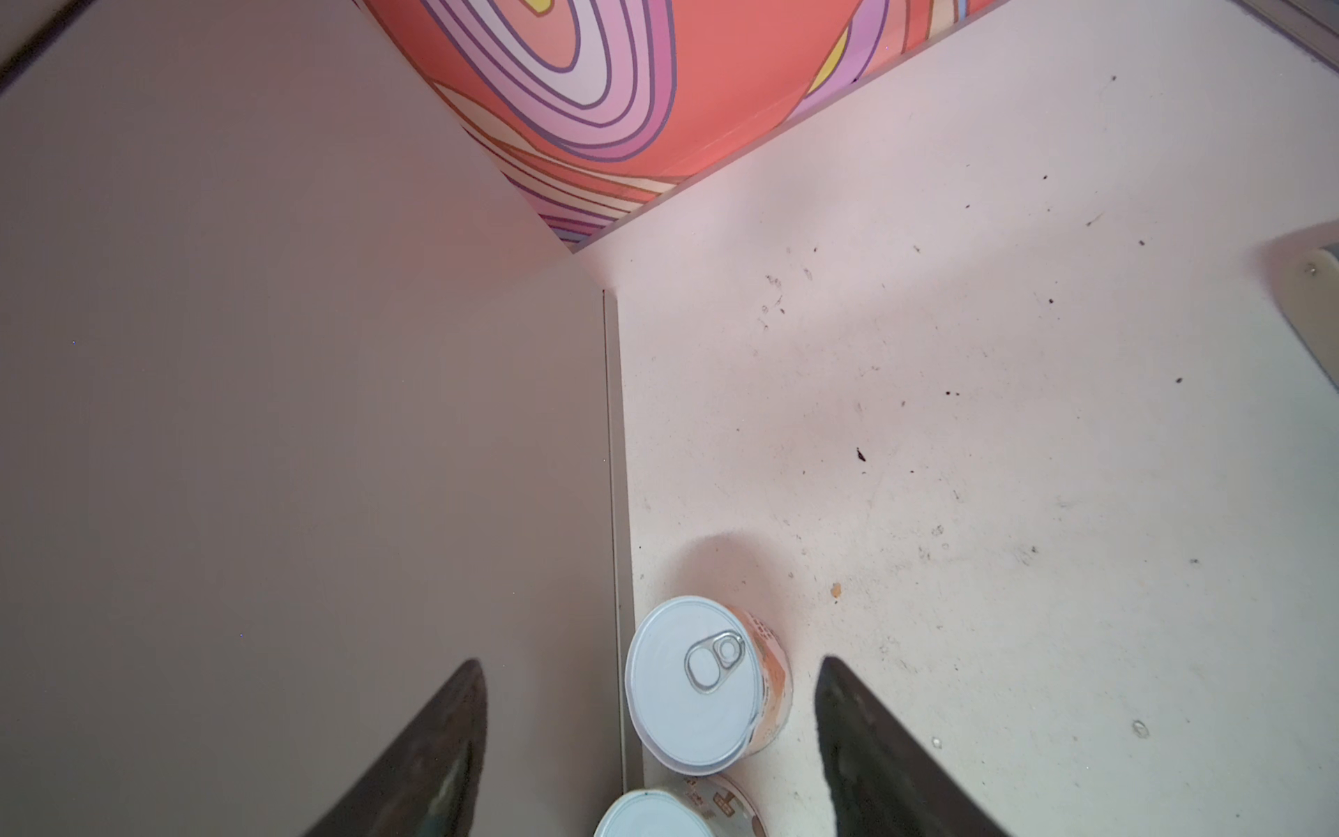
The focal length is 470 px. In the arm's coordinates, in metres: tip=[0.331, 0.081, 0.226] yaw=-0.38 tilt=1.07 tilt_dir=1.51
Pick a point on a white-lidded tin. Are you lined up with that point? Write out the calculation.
White-lidded tin: at (708, 669)
Where the gripper would land, going straight down: (834, 694)
Gap right in the image ≈ -0.048 m
Gap up in the image ≈ 0.010 m
Image right, in the arm's axes = (cos(yaw), sin(yaw)) = (cos(-0.38), sin(-0.38)) = (0.929, -0.371)
Image up, in the arm's axes = (-sin(yaw), cos(yaw)) = (0.371, 0.929)
Move = gap right × image right + gap up × image up = -0.048 × (0.929, -0.371) + 0.010 × (0.371, 0.929) = (-0.041, 0.027) m
New position = tip + move = (0.331, 0.081) + (-0.041, 0.027) = (0.290, 0.108) m
Length of the move = √((-0.041)² + 0.027²) = 0.049 m
Lined up (within 0.02 m)? 0.049 ≥ 0.02, so no
